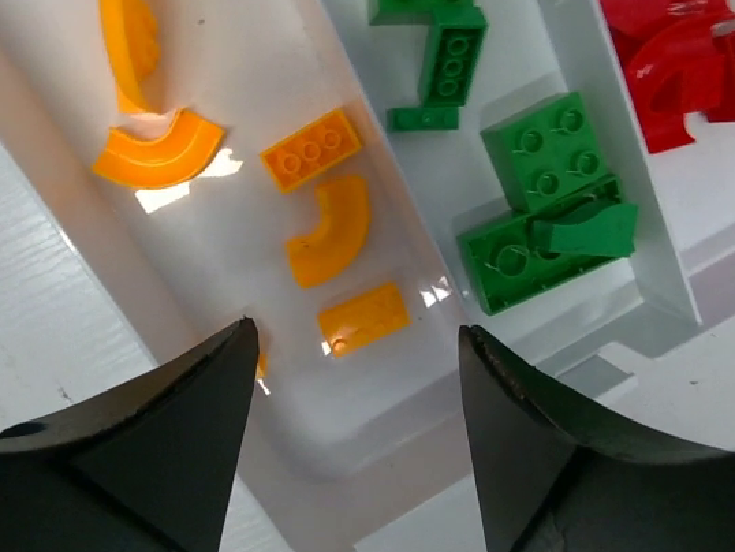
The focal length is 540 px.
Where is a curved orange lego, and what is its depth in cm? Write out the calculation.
Location: (320, 253)
Edges: (302, 286), (360, 178)
Size in the image = √((360 − 302)² + (286 − 178)²) = 123 px
True size ≈ 4.5 cm
Distance = focal length × true size / size in the image = 540 × 4.5 / 123 = 19.8 cm
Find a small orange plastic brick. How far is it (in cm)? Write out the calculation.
Location: (329, 140)
Edges: (300, 131), (324, 171)
Size in the image = √((324 − 300)² + (171 − 131)²) = 47 px
True size ≈ 1.6 cm
Distance = focal length × true size / size in the image = 540 × 1.6 / 47 = 18.4 cm
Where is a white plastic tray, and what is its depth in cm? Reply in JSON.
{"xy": [354, 437], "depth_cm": 21.9}
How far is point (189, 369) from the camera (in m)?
0.104
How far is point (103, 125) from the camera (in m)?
0.176
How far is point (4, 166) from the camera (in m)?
0.175
